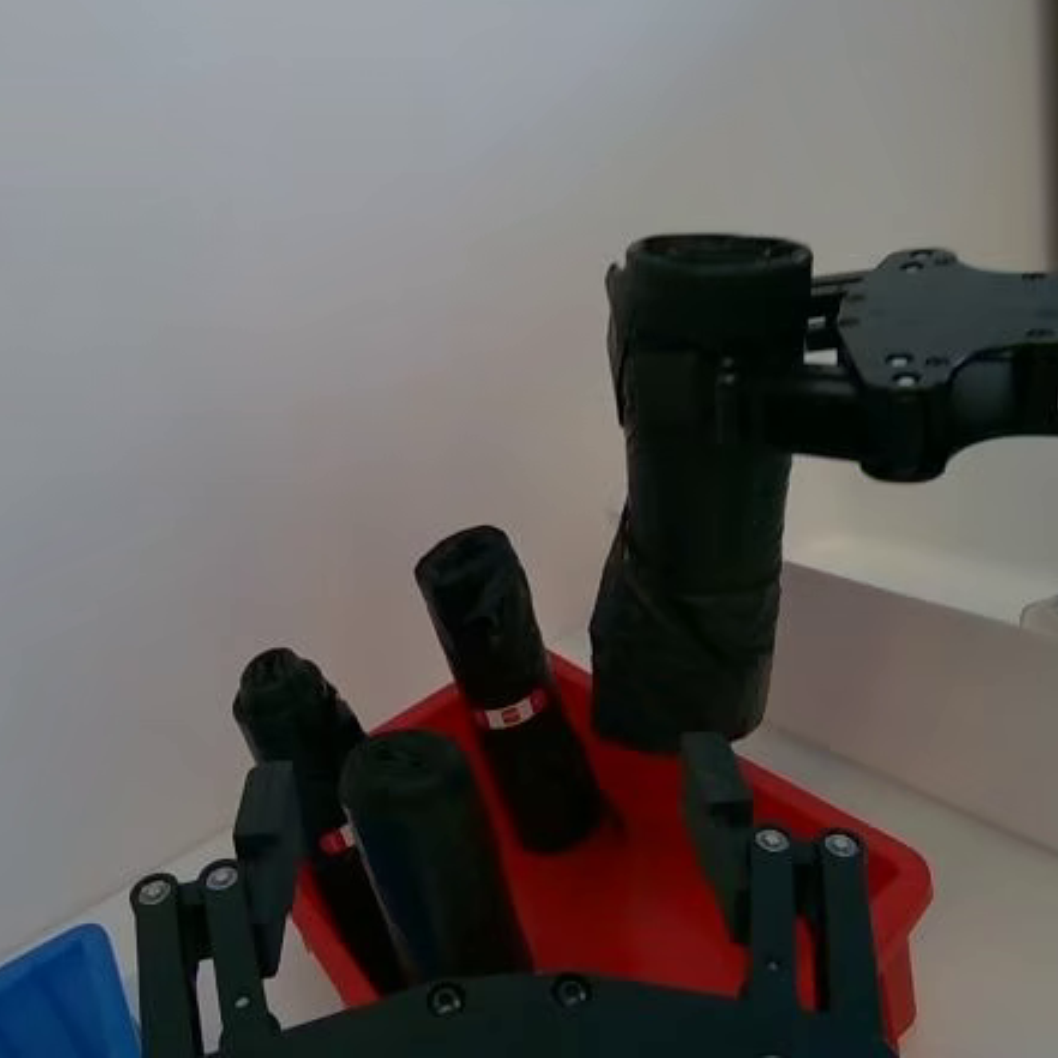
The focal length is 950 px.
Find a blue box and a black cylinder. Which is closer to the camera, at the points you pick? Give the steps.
Blue box: at (53, 1004), depth ≈ 39.1 cm
Black cylinder: at (411, 800), depth ≈ 27.4 cm
Comparison: 27.4 < 39.1
Closer to the camera: black cylinder
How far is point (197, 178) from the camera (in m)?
0.475
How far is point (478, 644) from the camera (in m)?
0.398
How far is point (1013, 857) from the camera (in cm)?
38.4
